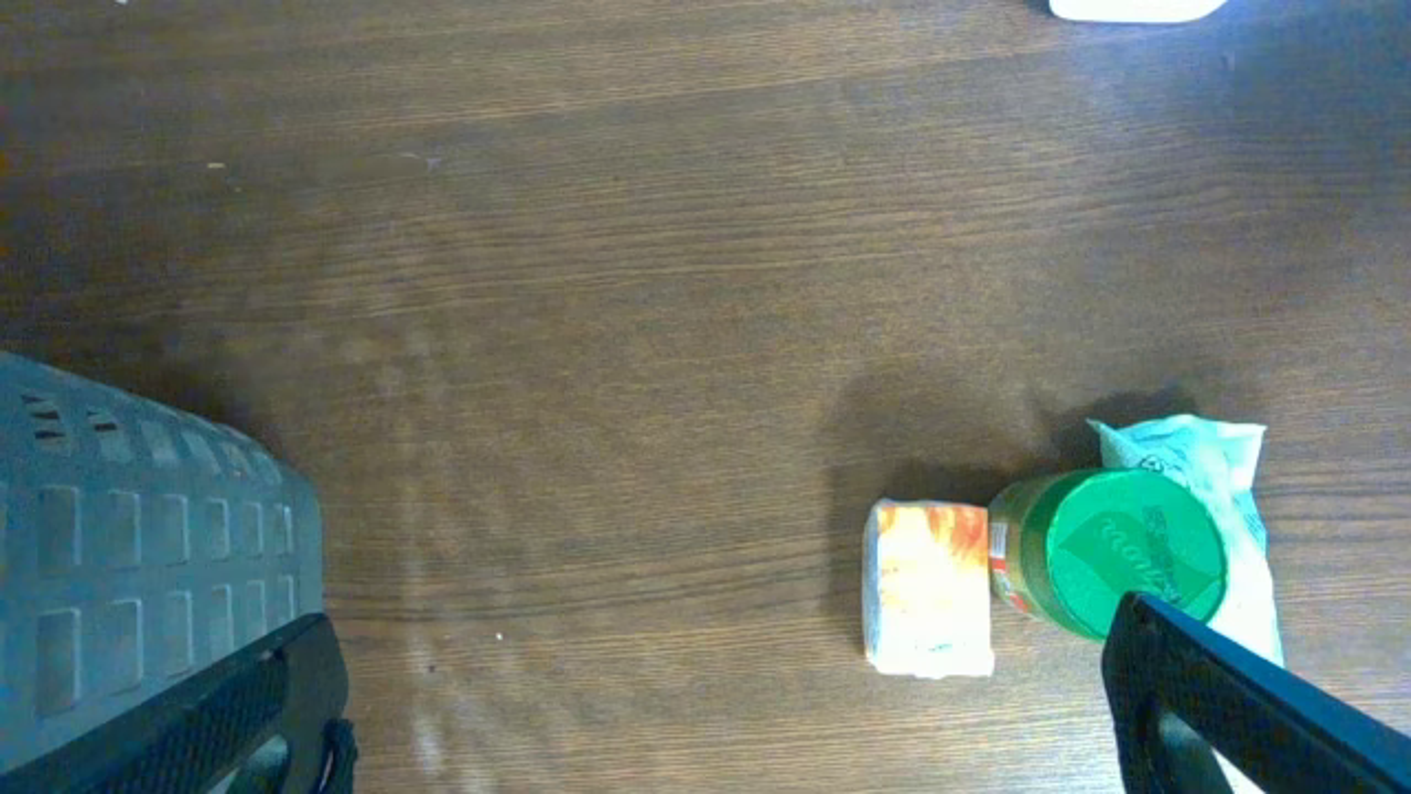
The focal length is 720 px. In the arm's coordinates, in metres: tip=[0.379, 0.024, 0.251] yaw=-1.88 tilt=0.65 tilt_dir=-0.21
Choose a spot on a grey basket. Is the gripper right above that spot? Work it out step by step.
Grey basket: at (159, 521)
Where the gripper would land: (745, 569)
Offset right in the image ≈ -0.195 m
Offset up in the image ≈ 0.019 m
Image right, in the arm's axes = (cos(yaw), sin(yaw)) = (cos(-1.88), sin(-1.88)) = (-0.304, -0.953)
Image up, in the arm's axes = (-sin(yaw), cos(yaw)) = (0.953, -0.304)
Move = offset right · image right + offset up · image up = -0.195 · (-0.304, -0.953) + 0.019 · (0.953, -0.304) = (0.077, 0.180) m
New position = tip + move = (0.379, 0.024) + (0.077, 0.180) = (0.456, 0.204) m
Length of the move = √(0.077² + 0.180²) = 0.196 m
Lined up (within 0.02 m)? 0.196 ≥ 0.02, so no
